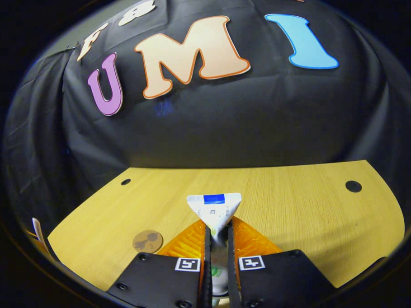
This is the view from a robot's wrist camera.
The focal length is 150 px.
(1) Verify: the surface at [206, 231] has smaller depth from the camera than the surface at [110, 118].
Solution: Yes.
(2) If I'm looking through this camera, how far away is the coaster at [148, 241]?
Solution: 26.5 centimeters.
(3) What's the depth of the surface at [168, 112] in this frame?
Solution: 45.8 centimeters.
(4) Which is more close to camera, the surface at [153, 218] or the surface at [284, 164]?
Solution: The surface at [153, 218].
(5) What's nearer the camera in this picture, the surface at [336, 170] or the surface at [223, 204]?
Solution: The surface at [223, 204].
(6) Next, the distance between the surface at [153, 218] and the coaster at [148, 241].
Solution: 8.3 centimeters.
